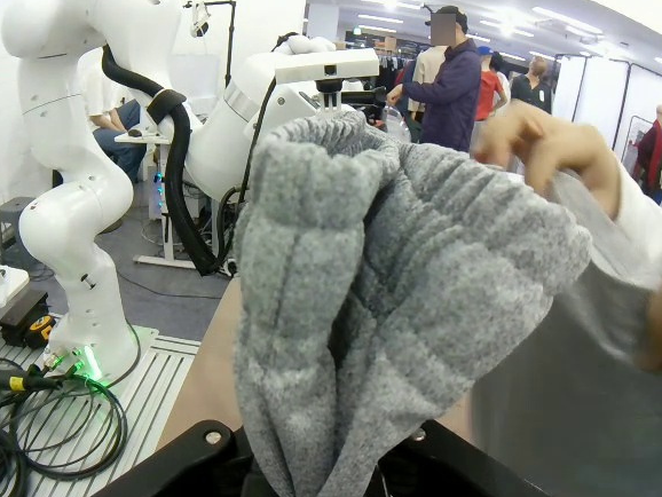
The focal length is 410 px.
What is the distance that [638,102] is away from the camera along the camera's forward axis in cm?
377.3

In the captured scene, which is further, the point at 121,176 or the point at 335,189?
the point at 121,176

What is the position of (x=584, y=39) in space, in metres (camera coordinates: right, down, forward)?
(3.567, -2.949, 4.532)

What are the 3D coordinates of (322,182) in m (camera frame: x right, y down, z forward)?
(-0.001, -0.011, 0.072)

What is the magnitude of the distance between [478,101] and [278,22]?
81.85 inches

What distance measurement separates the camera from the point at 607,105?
13.756ft

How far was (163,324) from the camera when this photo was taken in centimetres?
200.3

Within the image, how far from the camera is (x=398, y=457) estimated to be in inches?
3.68

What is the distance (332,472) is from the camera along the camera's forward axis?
0.08m

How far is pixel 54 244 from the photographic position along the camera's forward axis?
52.8 centimetres

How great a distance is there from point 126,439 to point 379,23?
573.9cm

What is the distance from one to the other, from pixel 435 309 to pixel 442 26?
2.66 m

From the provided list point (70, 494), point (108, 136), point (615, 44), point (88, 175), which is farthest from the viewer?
point (615, 44)

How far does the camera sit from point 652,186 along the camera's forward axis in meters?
3.16

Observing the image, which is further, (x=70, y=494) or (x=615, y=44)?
(x=615, y=44)

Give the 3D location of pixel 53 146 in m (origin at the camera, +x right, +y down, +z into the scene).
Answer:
(-0.471, -0.178, 0.581)

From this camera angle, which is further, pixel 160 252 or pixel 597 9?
pixel 597 9

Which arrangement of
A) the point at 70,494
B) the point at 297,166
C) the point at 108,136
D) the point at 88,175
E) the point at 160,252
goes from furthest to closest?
the point at 160,252, the point at 108,136, the point at 88,175, the point at 70,494, the point at 297,166

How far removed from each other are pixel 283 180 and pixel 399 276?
0.098ft

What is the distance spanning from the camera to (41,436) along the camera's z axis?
1.800 feet

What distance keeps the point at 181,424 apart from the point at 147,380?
0.905 feet

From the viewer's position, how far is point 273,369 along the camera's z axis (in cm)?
7.9
